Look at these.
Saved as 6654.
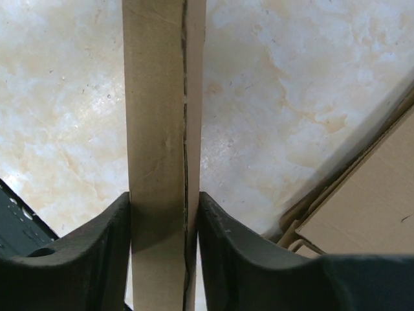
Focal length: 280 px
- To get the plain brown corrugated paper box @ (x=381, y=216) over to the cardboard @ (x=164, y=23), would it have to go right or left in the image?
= left
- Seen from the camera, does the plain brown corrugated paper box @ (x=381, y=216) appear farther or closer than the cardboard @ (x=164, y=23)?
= farther
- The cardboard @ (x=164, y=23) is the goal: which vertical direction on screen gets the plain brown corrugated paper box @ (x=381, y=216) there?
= up
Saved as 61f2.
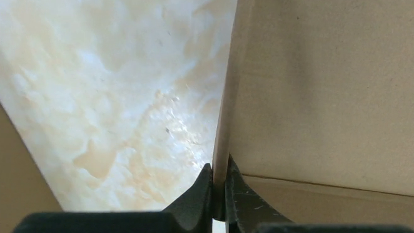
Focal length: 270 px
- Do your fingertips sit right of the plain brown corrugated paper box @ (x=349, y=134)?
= No
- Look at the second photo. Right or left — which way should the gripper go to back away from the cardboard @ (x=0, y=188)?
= right
